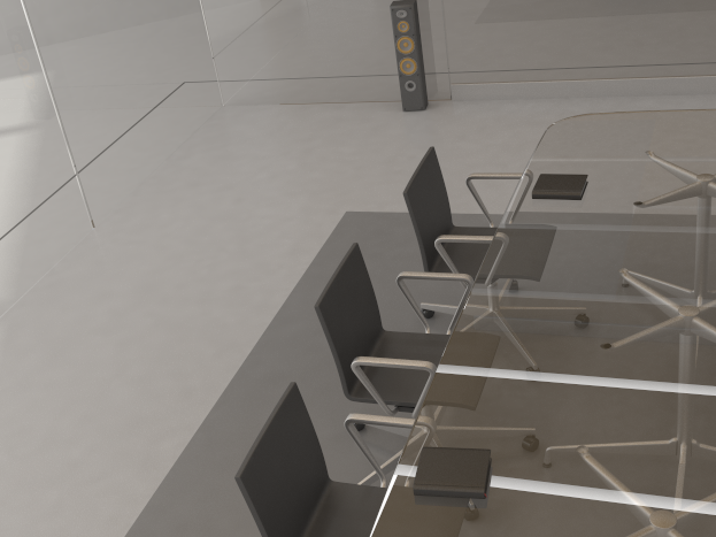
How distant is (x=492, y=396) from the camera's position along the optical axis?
9.61 feet

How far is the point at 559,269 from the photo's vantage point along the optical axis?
3.47m

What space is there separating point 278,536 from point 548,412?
82 cm

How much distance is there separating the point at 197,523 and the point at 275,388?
822mm

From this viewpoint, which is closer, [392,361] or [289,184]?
[392,361]

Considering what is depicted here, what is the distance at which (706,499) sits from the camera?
8.13 feet

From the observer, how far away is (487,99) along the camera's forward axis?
679cm

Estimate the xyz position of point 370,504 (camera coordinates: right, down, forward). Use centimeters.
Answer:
(4, 71, 303)

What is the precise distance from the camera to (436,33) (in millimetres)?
6685

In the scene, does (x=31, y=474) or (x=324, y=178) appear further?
(x=324, y=178)

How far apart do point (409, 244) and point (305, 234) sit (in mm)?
619

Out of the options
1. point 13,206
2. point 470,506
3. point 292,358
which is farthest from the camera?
point 13,206

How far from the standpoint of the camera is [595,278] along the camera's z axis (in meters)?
3.39

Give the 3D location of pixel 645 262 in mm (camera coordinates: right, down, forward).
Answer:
(943, -17, 3430)

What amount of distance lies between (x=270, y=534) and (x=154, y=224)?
11.3ft

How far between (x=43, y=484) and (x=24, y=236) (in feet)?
5.97

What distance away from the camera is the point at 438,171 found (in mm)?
4312

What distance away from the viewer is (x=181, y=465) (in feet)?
13.0

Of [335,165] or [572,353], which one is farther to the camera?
[335,165]

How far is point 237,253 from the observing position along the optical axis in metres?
5.46

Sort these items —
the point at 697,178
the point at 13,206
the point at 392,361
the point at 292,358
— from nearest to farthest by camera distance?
the point at 392,361 < the point at 697,178 < the point at 292,358 < the point at 13,206

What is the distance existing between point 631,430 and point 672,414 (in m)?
0.13

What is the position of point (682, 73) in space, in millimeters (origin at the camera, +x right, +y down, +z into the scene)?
(1941, -1171, 6325)
